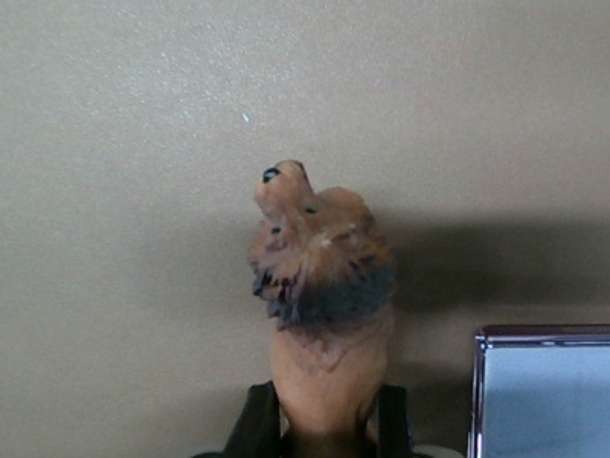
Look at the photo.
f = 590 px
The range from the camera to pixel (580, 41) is 7.0 inches.
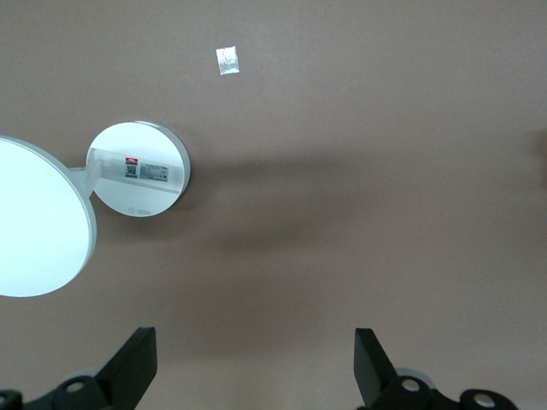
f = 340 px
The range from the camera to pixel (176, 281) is 19.4 inches.
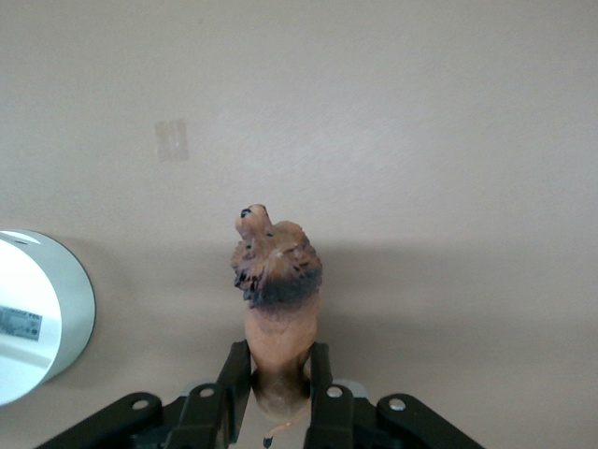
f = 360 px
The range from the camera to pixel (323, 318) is 10.5 inches.
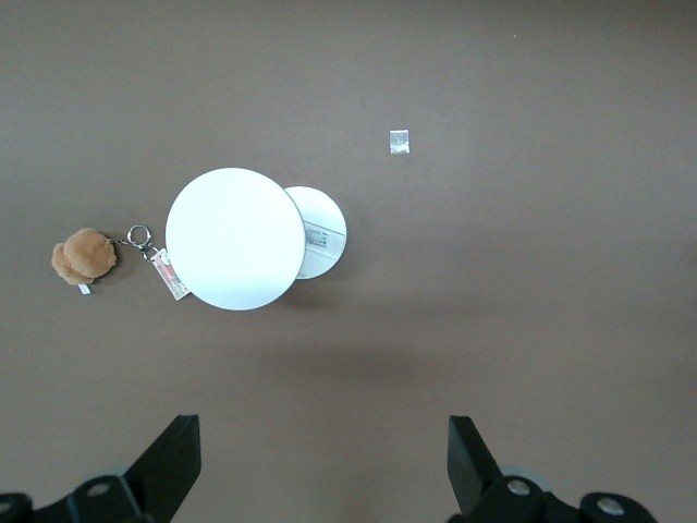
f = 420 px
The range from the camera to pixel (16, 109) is 21.7 inches.
